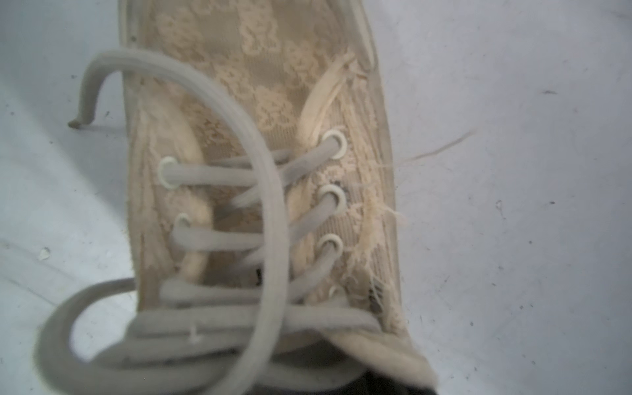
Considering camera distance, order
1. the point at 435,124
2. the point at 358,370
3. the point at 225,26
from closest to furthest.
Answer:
the point at 358,370
the point at 225,26
the point at 435,124

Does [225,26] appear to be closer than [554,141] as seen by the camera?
Yes

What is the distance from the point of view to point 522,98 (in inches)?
3.97

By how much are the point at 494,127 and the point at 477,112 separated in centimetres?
1.1

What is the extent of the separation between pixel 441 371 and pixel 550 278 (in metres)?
0.07

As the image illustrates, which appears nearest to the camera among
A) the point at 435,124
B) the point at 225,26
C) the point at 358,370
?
the point at 358,370

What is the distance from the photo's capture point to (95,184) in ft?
0.32

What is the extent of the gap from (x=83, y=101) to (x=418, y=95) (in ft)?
0.47

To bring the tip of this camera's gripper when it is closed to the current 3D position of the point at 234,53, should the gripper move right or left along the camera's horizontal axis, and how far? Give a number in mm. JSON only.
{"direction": "left", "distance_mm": 27}

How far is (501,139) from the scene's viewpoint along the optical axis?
0.10 meters

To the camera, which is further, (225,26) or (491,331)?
(491,331)

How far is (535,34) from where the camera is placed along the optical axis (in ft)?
0.32

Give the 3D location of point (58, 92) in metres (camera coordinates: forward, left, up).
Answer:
(0.094, 0.106, 0.042)

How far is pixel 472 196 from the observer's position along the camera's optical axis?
10.4cm

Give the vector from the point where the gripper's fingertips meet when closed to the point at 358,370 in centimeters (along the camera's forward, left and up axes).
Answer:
(-3.7, -1.3, 0.8)

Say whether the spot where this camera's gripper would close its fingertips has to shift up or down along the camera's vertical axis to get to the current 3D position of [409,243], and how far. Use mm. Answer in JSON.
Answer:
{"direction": "up", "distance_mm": 30}

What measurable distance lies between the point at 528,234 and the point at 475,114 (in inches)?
2.37

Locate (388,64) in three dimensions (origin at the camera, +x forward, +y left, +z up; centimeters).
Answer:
(9.7, -3.6, 5.4)

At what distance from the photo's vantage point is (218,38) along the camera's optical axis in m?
0.08

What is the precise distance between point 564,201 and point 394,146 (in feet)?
0.28

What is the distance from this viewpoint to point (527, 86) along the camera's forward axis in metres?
0.10

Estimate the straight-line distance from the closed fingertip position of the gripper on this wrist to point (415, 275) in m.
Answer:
0.06

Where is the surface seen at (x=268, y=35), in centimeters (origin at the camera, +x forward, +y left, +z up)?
(8.0, 1.4, 5.5)

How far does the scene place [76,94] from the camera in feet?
0.31

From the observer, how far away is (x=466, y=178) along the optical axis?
10.3 cm

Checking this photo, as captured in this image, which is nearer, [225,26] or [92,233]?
[225,26]

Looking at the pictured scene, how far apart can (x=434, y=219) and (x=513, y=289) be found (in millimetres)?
53
